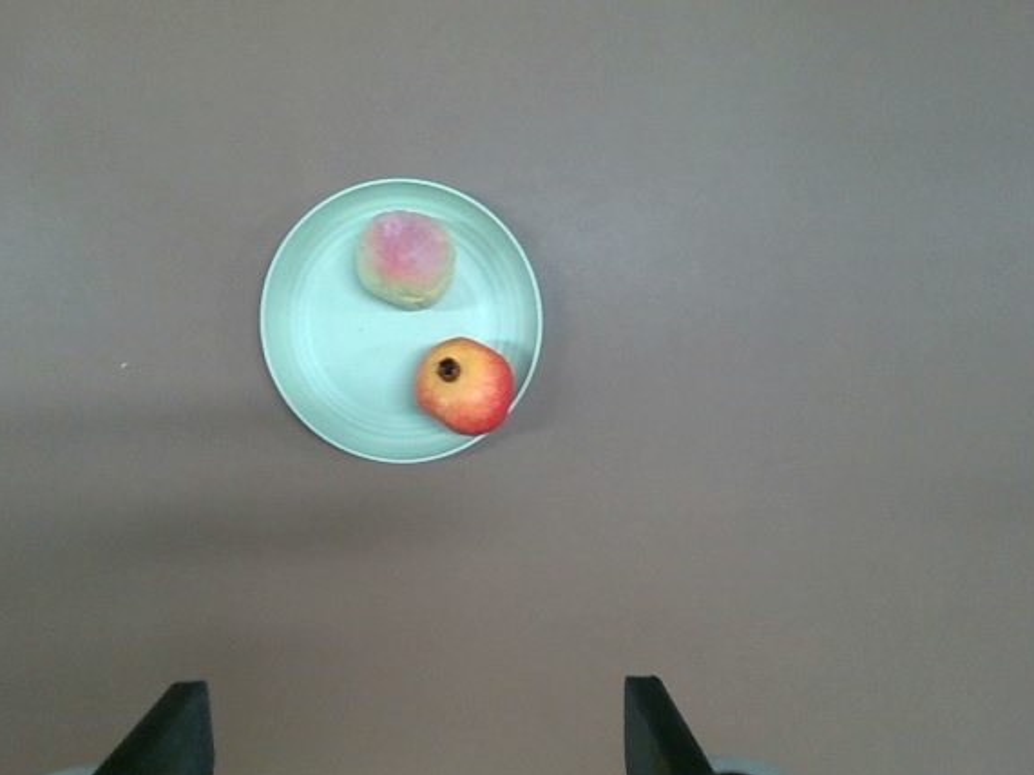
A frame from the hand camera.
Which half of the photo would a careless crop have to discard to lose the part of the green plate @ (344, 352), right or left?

left

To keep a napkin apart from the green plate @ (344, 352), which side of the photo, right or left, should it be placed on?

right

